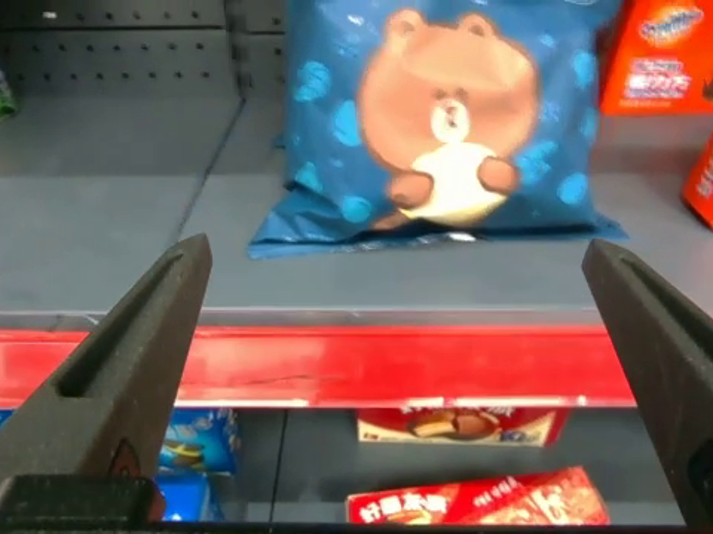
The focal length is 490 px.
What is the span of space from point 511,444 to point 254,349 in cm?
52.3

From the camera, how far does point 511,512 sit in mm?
472

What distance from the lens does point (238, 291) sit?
25.2 centimetres

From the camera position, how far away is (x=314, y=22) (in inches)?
8.97

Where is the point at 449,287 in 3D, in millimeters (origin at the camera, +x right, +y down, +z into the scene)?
(49, 11, 254)

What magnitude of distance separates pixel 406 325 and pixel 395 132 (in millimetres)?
95

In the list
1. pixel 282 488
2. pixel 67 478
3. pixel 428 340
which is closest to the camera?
pixel 67 478

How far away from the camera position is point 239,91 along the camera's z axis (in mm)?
467

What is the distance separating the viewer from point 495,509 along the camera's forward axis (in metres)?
0.474

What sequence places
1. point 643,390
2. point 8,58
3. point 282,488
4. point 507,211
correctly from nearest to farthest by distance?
point 643,390 < point 507,211 < point 8,58 < point 282,488

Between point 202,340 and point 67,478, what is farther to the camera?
point 202,340

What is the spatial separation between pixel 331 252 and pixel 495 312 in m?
0.096

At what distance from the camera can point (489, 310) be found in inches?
9.40

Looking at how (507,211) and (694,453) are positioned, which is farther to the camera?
(507,211)

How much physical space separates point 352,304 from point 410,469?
1.499 ft

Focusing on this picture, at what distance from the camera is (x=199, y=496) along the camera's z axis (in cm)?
45.9

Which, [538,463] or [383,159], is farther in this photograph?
[538,463]

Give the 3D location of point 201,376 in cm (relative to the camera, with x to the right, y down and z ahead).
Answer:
(-7.7, 5.4, 24.1)

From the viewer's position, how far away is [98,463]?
70 millimetres

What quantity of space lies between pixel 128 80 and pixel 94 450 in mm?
472

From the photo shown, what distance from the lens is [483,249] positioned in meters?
0.278

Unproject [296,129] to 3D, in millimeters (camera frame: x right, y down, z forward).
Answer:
(-31, -72, 253)
